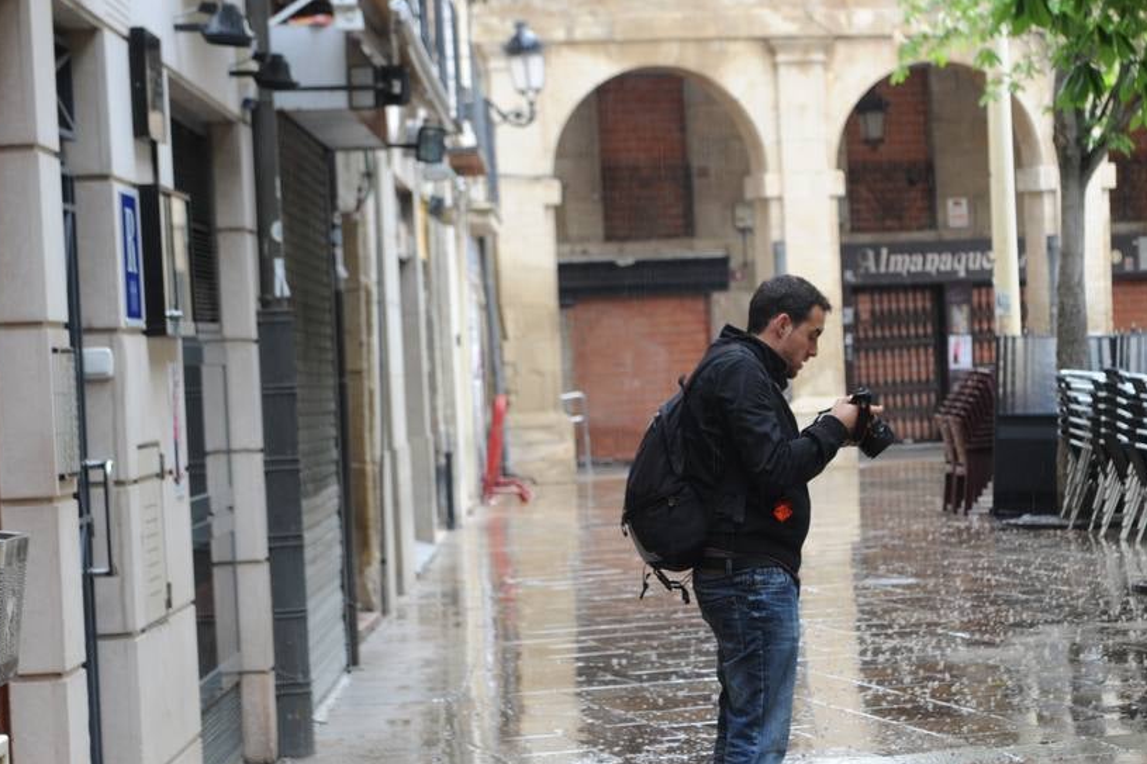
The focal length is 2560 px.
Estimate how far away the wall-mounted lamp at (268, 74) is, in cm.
975.8
